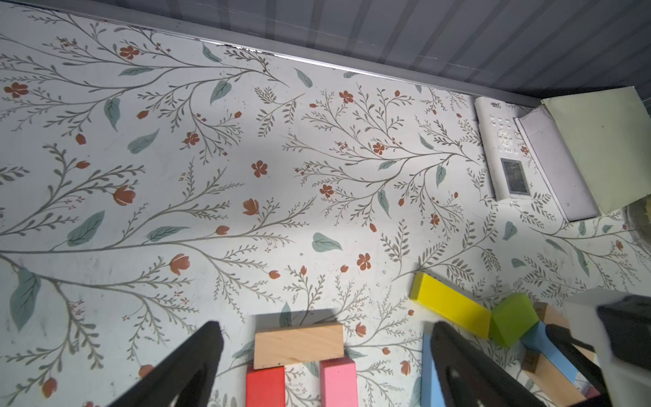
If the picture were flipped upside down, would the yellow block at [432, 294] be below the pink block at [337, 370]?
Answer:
yes
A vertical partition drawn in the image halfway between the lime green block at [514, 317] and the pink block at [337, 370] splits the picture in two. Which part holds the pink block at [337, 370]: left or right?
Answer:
left
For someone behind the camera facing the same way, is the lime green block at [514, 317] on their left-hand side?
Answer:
no
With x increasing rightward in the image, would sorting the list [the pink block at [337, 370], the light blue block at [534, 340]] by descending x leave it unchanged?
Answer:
no
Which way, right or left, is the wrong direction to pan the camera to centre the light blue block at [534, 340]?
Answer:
left
